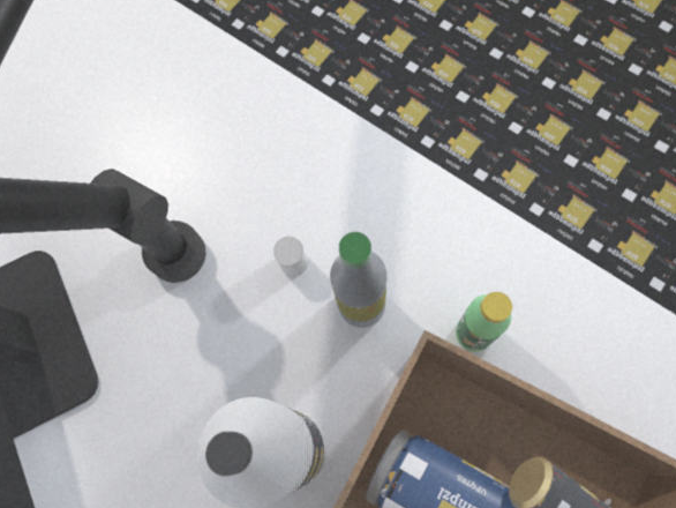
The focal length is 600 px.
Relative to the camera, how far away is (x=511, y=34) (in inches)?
74.96

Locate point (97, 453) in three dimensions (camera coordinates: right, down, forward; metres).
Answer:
(-0.292, 0.242, 0.722)

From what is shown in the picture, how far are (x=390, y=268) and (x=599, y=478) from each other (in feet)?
1.123

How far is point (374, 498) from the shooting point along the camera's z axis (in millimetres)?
605

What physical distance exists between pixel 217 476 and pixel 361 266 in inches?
8.50

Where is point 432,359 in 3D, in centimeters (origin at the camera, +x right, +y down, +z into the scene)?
(11.3, 12.7, 71.8)

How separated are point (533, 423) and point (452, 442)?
9.8 centimetres

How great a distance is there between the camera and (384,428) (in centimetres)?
70.6

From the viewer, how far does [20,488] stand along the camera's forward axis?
0.625 meters

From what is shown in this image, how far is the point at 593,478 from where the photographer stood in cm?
67.4

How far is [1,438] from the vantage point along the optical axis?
638 millimetres

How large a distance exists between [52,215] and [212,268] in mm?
299

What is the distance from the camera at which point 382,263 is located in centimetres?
61.9

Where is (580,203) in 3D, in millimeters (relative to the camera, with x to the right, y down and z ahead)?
(699, -144, 1716)

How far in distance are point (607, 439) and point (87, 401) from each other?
0.603 m

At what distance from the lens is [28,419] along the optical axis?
28.75 inches

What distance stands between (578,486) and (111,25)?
880 millimetres

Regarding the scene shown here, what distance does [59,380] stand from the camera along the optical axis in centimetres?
74.2
